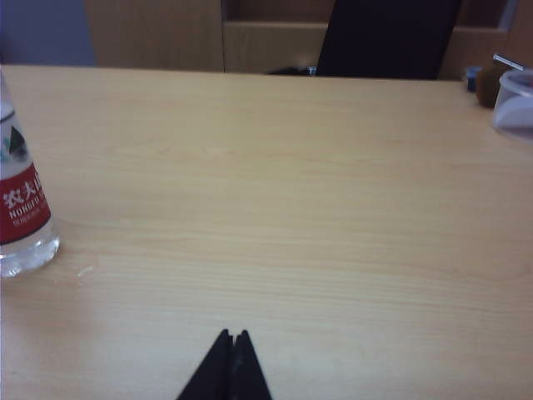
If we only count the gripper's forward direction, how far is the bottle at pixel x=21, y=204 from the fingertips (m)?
0.172 m
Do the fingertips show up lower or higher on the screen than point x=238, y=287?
lower
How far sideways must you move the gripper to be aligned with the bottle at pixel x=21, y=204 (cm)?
18.0 cm to the left
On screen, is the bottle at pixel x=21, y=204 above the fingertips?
yes
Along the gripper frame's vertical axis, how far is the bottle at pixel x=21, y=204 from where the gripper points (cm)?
6.9 cm down
